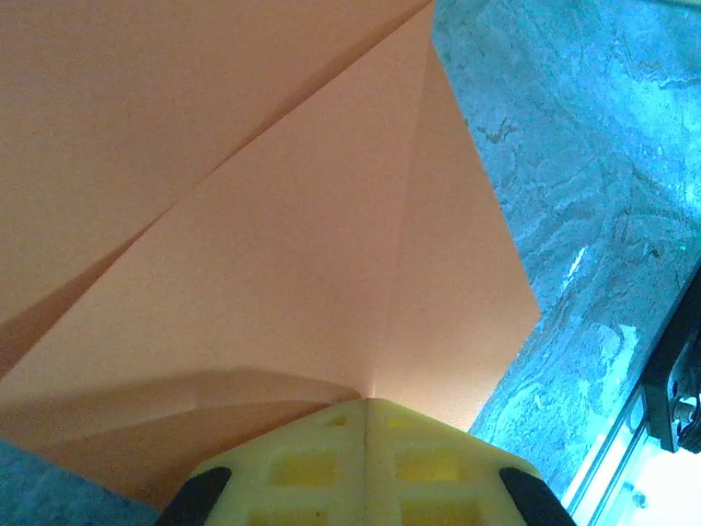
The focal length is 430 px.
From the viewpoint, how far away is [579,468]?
18.0 cm

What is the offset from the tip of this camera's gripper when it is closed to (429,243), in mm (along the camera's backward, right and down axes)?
(-7, 16, -40)

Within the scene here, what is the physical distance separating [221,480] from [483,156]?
0.090 meters

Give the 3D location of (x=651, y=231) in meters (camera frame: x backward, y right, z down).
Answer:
(-0.187, 0.130, -0.014)

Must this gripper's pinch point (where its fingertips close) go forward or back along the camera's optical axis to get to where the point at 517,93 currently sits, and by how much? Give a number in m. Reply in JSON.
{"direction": "forward", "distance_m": 0.019}

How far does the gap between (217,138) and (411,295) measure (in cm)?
5.4

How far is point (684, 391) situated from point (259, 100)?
0.266 meters

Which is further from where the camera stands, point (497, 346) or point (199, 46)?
point (497, 346)

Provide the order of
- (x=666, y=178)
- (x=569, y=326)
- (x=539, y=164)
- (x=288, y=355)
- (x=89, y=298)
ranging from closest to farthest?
(x=89, y=298) < (x=288, y=355) < (x=539, y=164) < (x=569, y=326) < (x=666, y=178)

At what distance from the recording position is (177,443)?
6.9cm

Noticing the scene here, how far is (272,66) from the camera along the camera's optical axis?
7.0cm

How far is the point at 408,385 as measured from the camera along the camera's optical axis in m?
0.103

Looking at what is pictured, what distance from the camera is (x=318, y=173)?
0.256ft

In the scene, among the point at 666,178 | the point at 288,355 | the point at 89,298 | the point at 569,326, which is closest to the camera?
the point at 89,298

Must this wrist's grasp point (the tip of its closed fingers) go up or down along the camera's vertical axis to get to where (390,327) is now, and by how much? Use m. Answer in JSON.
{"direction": "up", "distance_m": 0.021}

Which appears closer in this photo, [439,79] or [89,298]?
[89,298]

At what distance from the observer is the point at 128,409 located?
6.4 centimetres

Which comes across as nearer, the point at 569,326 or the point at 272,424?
the point at 272,424

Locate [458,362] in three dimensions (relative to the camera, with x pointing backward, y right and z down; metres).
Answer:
(-0.114, 0.027, 0.026)

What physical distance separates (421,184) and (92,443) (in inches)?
2.99

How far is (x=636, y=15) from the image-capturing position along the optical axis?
147 millimetres

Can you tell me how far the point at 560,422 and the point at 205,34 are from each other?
16.7 cm

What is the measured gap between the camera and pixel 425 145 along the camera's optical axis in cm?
9.4

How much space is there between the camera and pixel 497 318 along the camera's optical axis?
123mm

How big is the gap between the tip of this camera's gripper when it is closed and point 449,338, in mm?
33

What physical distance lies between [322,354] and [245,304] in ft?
0.067

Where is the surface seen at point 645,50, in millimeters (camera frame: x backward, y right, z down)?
(-156, 106, -78)
